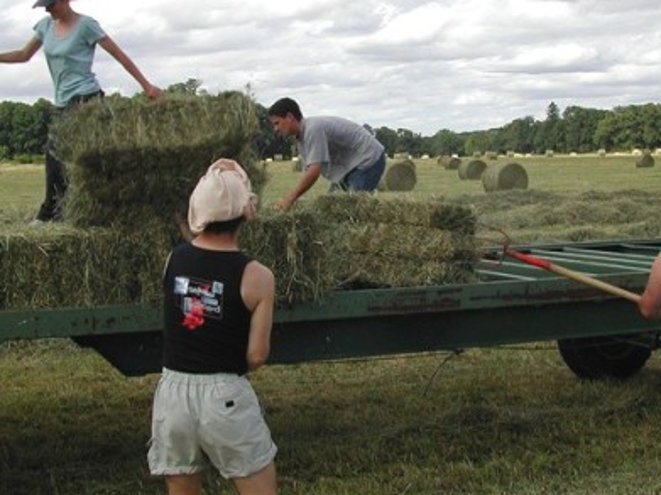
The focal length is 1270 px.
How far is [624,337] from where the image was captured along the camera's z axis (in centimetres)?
812

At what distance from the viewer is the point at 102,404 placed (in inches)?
319

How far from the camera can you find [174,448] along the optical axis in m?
4.20

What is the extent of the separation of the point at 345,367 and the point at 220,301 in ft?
17.5

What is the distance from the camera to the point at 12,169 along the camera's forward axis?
54950 mm

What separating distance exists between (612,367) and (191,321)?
538 centimetres

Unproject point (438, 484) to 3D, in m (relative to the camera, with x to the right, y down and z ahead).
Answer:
(0.52, 1.14, 6.12)

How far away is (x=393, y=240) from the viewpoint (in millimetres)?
6407

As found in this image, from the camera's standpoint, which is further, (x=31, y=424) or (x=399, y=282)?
(x=31, y=424)

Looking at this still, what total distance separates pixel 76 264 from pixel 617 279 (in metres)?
2.93

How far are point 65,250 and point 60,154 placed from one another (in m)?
0.49

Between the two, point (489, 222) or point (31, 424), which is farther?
point (489, 222)

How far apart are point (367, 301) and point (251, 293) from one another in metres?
2.03

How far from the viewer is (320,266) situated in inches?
236

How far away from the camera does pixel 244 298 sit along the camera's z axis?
4125 mm

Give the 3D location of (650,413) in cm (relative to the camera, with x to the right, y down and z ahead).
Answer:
(193, 100, 770)

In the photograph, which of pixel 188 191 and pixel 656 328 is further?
pixel 656 328

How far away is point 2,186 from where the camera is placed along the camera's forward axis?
1458 inches

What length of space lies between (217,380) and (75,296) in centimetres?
174

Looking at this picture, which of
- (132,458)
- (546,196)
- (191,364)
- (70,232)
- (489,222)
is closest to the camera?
(191,364)

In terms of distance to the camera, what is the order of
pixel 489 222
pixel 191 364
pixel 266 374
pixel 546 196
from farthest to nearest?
pixel 546 196
pixel 489 222
pixel 266 374
pixel 191 364

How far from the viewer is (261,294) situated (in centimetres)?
413

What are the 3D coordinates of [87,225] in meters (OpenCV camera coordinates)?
(-1.13, -0.10, 5.84)
